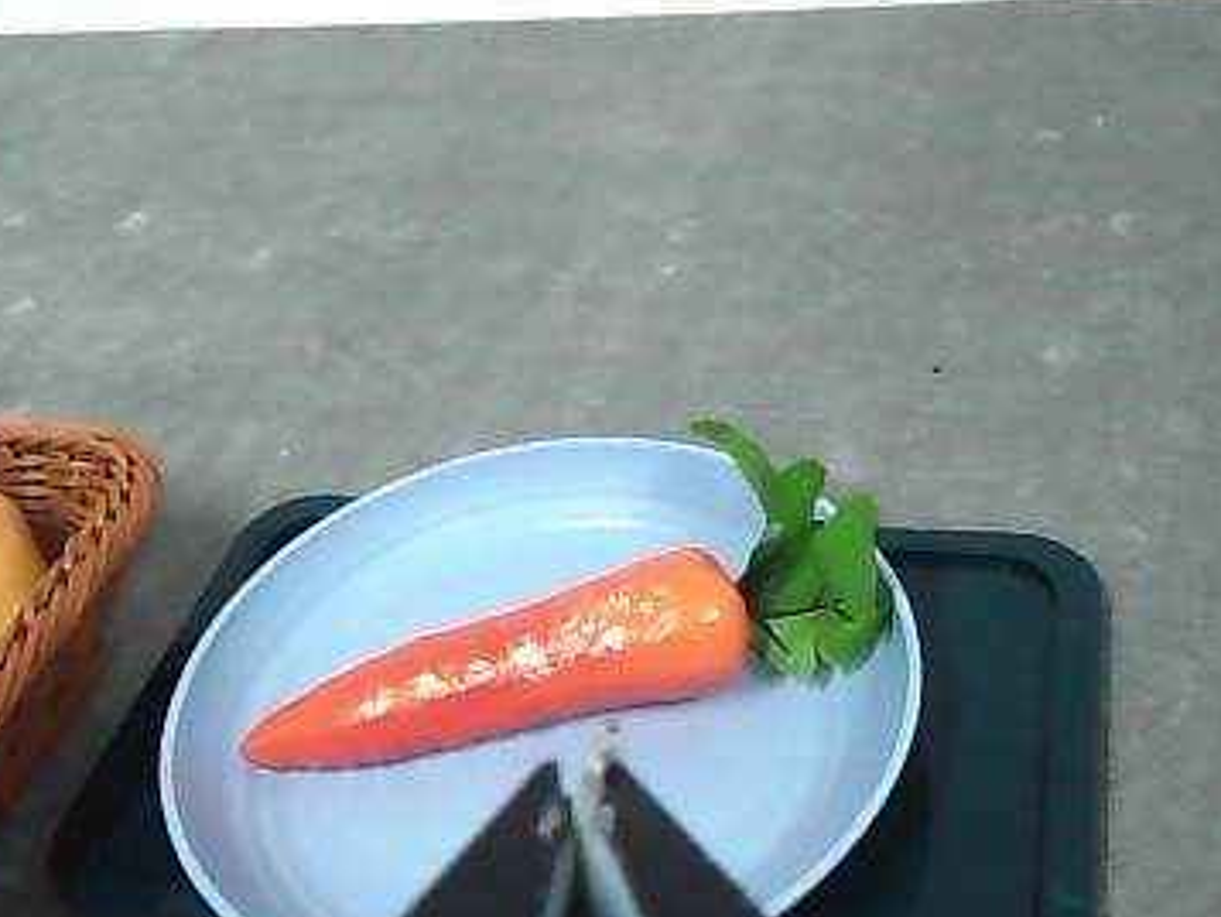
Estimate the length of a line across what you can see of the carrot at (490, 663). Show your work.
Actual span: about 12.6 cm
Edges: (274, 709), (742, 610)
Span in pixels = sqrt((742 - 274)^2 + (709 - 610)^2) = 478 px
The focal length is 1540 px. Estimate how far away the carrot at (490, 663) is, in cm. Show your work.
Depth = focal length * actual span / span in pixels = 1540 * 12.6 / 478 = 40.6 cm
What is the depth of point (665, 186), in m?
0.64
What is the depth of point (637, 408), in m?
0.53
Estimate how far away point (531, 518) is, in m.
0.47
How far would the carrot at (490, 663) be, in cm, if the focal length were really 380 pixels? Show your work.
Depth = focal length * actual span / span in pixels = 380 * 12.6 / 478 = 10.0 cm
